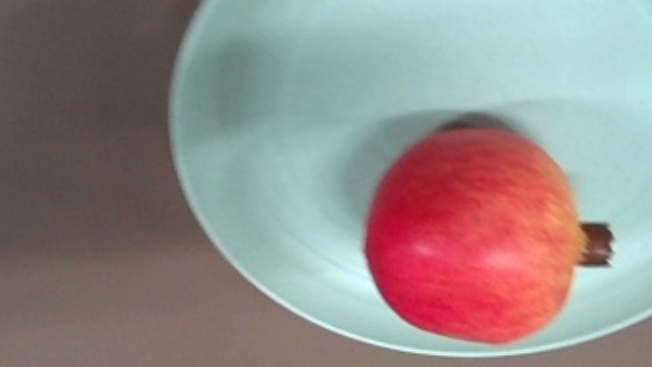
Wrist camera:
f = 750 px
Let me know whether the red fruit exceeds 3 cm in width.
Answer: Yes
